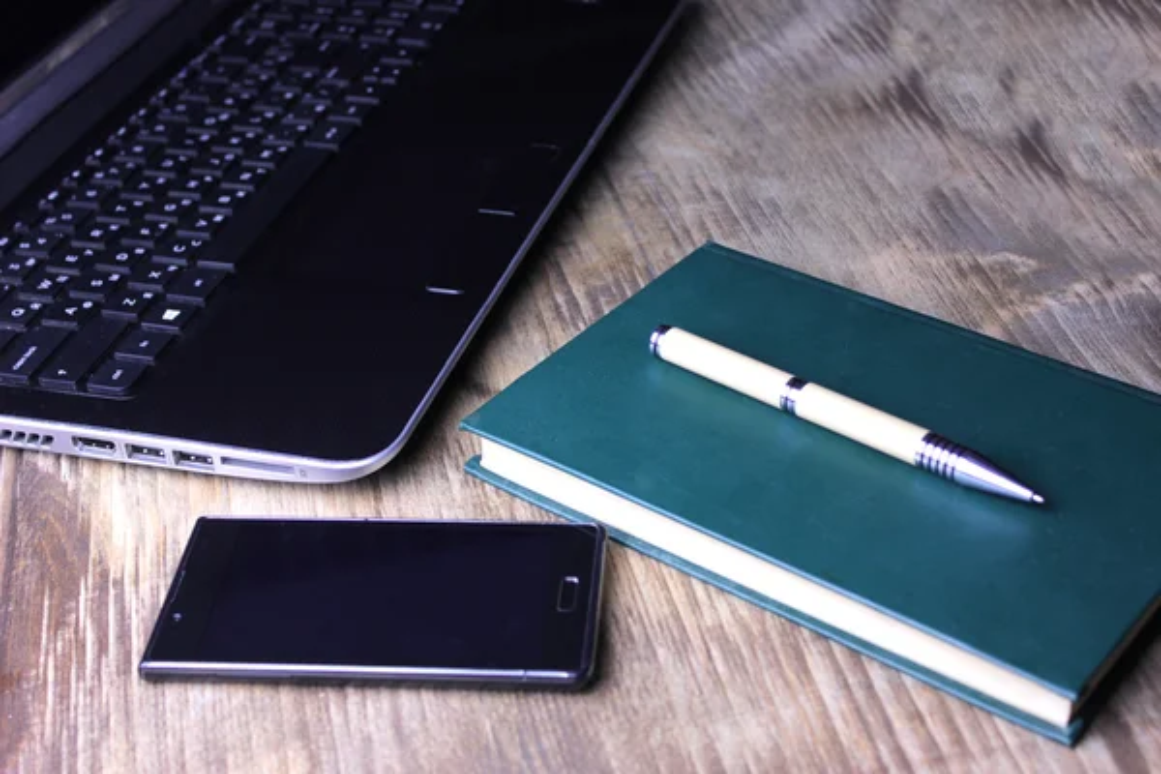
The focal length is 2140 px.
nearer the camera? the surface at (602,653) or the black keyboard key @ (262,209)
the surface at (602,653)
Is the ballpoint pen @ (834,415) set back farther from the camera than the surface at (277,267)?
no
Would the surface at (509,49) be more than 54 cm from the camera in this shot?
yes
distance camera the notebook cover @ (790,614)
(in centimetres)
69.5 cm
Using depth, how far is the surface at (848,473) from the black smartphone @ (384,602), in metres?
0.160 m
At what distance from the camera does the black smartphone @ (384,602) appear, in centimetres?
70.6 cm
